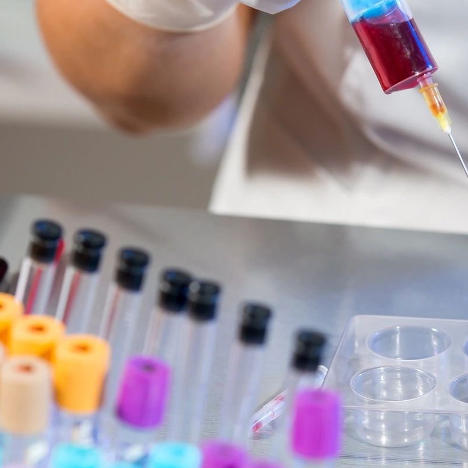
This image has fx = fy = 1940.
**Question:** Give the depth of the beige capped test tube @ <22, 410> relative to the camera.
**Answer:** 536 mm

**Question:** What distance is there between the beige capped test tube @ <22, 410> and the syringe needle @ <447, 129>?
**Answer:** 211 mm

